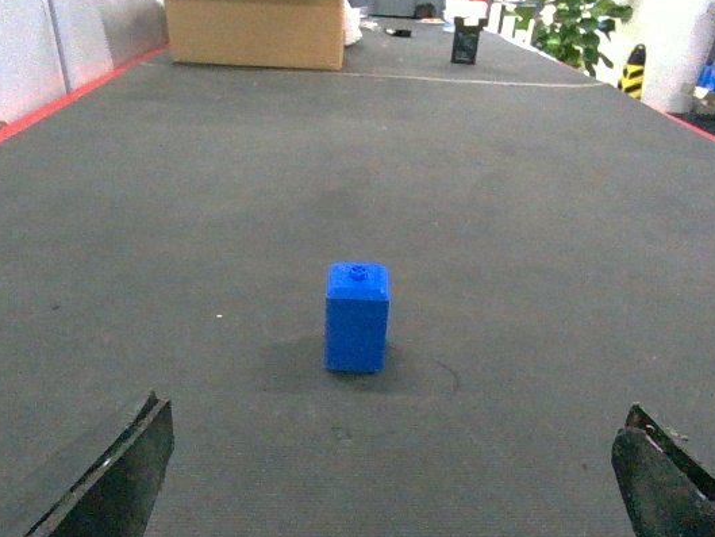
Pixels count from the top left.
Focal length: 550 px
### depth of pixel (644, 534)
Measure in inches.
3.7 inches

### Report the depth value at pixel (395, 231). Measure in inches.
25.1 inches

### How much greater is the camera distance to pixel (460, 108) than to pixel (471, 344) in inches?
28.1 inches

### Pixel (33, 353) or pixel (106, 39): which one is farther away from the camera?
pixel (106, 39)

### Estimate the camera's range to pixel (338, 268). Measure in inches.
16.1 inches

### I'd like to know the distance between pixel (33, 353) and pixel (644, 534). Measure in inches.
17.4 inches

